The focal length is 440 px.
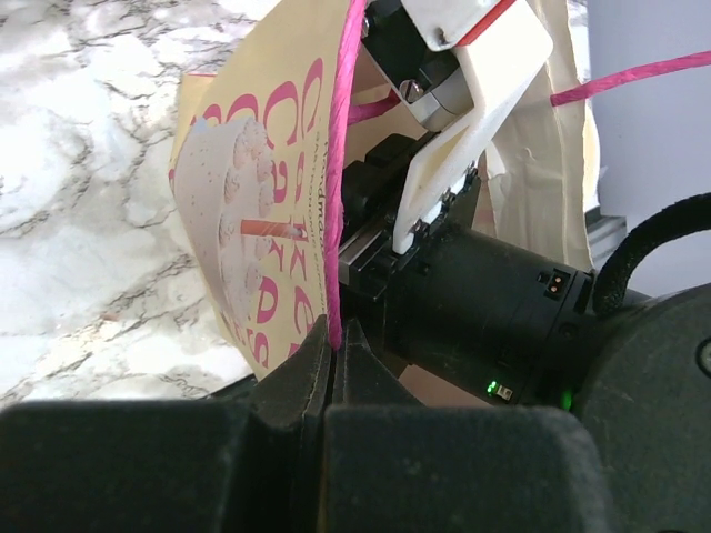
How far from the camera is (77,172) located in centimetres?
29.2

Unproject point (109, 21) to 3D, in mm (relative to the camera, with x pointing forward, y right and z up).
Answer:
(289, -168, 168)

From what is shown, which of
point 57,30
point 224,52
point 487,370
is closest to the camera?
point 487,370

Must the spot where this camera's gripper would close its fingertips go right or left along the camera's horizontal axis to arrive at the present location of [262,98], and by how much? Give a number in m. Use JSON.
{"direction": "left", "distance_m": 0.032}

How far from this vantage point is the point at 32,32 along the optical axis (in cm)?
26.9

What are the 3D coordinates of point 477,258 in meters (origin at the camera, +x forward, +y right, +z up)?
(0.147, 0.040, 0.005)

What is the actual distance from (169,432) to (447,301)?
119 millimetres

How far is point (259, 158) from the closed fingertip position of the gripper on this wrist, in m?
0.082

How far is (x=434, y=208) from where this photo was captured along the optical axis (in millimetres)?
142

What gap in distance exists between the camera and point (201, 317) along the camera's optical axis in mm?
351

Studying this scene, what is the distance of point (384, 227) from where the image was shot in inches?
5.30

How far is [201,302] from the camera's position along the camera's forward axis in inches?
13.76

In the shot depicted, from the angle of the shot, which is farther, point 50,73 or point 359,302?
point 50,73

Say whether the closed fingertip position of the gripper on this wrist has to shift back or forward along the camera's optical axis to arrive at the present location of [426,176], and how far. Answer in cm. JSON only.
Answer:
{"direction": "back", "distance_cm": 2.2}

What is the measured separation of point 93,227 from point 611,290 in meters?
0.315

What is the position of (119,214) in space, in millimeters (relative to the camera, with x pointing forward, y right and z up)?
(309, -171, 41)

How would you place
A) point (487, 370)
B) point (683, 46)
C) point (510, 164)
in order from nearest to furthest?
point (487, 370), point (510, 164), point (683, 46)

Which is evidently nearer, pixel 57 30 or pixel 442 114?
pixel 442 114

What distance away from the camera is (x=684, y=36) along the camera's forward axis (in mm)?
522

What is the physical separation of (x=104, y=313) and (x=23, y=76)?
0.161 metres

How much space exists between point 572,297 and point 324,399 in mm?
91

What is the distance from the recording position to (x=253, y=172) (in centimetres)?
18.7

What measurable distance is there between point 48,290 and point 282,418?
0.301 meters

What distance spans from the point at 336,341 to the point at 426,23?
8.1 cm

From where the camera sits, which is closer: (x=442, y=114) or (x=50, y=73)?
(x=442, y=114)

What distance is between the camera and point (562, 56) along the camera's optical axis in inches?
7.48

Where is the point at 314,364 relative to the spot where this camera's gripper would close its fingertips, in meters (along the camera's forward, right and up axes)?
(-0.050, -0.004, -0.003)
